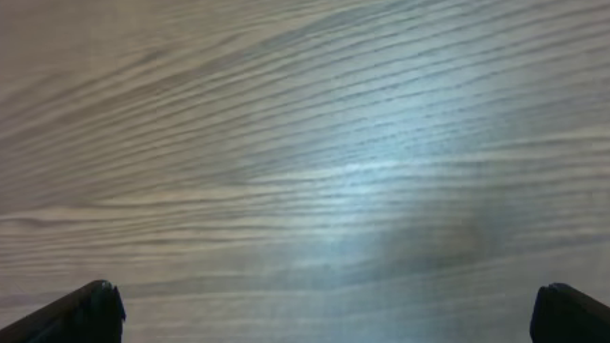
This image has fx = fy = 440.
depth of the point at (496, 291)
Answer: 0.309m
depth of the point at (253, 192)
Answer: 0.354m
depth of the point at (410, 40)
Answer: 0.324m
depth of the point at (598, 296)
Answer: 0.293m
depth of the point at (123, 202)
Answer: 0.382m
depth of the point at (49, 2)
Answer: 0.403m
